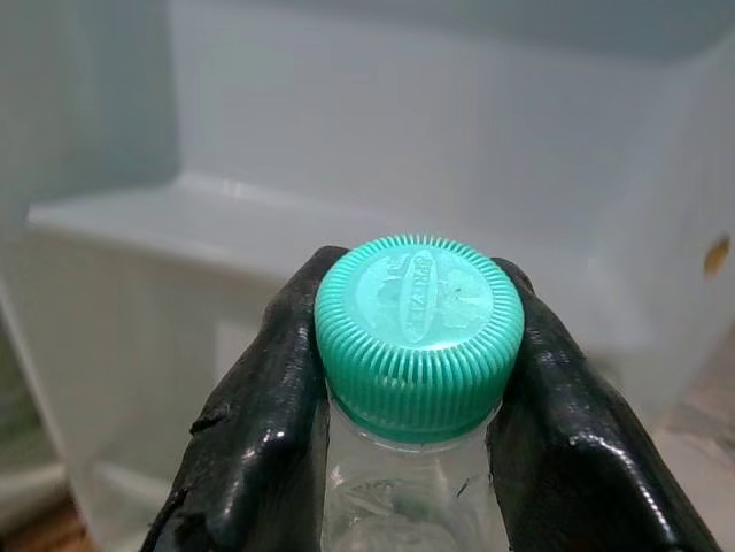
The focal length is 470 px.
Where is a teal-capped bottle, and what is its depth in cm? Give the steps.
Pixel: (419, 315)
Opposite edges: (331, 393), (502, 393)
Size in the image = 502 − 331 = 171 px
Physical size ≈ 2.5 cm
Distance = focal length × physical size / size in the image = 470 × 2.5 / 171 = 6.9 cm
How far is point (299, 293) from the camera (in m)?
0.08
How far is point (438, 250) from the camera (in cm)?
7.9
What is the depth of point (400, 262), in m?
0.08
